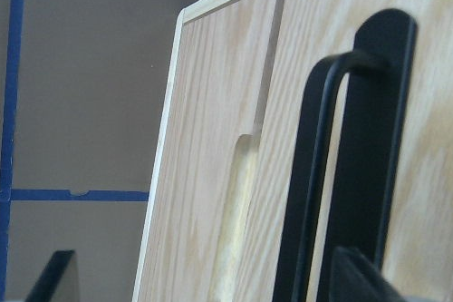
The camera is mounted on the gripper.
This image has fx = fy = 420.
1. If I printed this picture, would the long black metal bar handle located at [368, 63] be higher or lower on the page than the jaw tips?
higher
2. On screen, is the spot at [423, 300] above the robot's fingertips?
no
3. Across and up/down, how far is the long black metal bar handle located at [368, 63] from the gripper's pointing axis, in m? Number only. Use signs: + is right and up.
0.064, 0.073
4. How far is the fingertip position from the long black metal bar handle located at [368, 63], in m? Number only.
0.100
